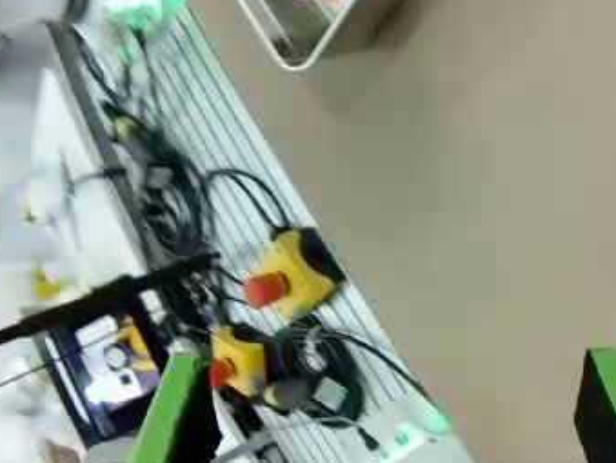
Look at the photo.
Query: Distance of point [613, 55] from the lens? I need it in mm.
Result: approximately 302 mm
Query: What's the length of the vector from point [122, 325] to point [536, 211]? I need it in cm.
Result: approximately 88.6 cm
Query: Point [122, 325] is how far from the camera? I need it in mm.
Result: approximately 1104 mm
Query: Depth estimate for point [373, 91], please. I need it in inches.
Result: approximately 17.3 in
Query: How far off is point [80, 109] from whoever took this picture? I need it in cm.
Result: approximately 121.0 cm
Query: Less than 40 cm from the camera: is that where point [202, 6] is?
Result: no
